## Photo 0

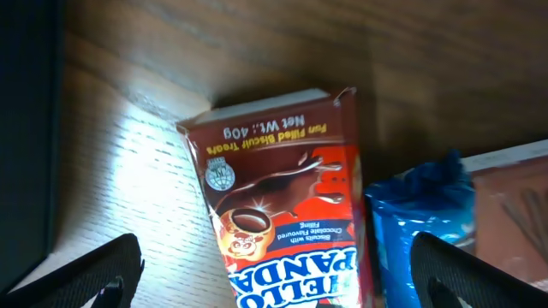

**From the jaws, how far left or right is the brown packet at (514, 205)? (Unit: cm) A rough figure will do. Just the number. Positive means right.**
+11

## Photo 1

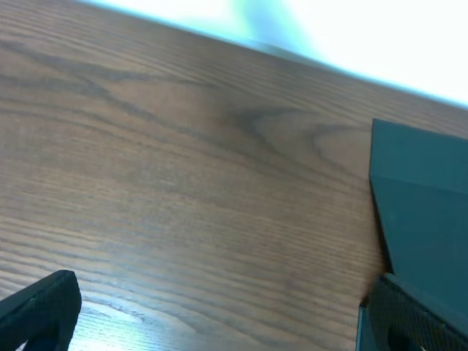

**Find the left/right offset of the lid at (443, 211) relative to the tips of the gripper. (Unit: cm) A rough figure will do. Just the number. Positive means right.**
+28

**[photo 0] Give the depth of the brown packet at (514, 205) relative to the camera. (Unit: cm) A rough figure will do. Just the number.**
13

